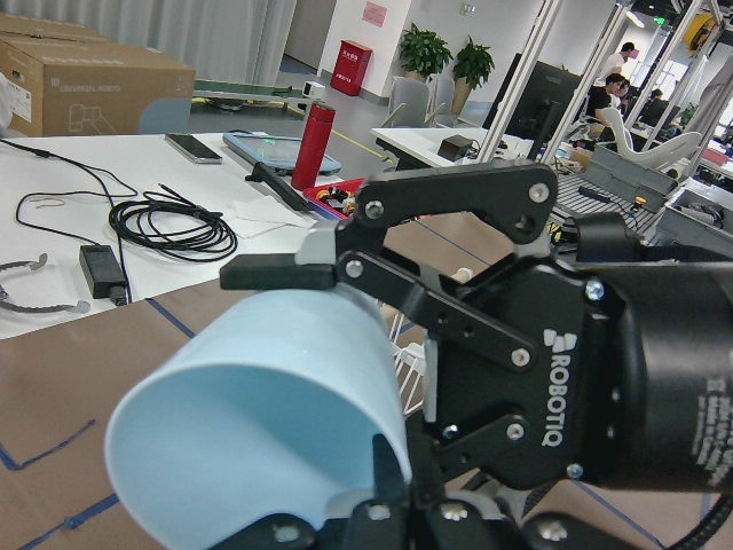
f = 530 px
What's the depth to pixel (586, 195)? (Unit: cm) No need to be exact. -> 210 cm
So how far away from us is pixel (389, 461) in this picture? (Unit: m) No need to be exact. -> 0.14 m
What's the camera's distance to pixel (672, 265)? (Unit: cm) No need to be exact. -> 17 cm
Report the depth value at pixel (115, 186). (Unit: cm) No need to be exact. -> 109 cm
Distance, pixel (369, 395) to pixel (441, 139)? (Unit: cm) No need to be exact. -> 243 cm
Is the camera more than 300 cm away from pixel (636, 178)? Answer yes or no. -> no
